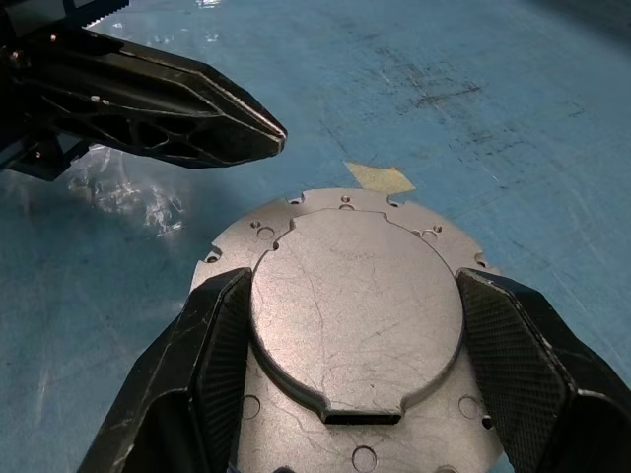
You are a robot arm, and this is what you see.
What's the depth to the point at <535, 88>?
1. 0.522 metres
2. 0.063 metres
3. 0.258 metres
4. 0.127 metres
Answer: 3. 0.258 metres
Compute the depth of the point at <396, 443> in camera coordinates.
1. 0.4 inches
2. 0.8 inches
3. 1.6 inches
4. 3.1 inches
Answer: 4. 3.1 inches
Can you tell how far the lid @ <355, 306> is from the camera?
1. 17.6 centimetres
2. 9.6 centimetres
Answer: 2. 9.6 centimetres
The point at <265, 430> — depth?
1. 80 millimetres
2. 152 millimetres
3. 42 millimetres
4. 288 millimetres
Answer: 1. 80 millimetres
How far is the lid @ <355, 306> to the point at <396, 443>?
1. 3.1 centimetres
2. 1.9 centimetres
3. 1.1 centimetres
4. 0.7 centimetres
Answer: 1. 3.1 centimetres
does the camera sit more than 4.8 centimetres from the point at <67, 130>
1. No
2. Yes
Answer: 2. Yes
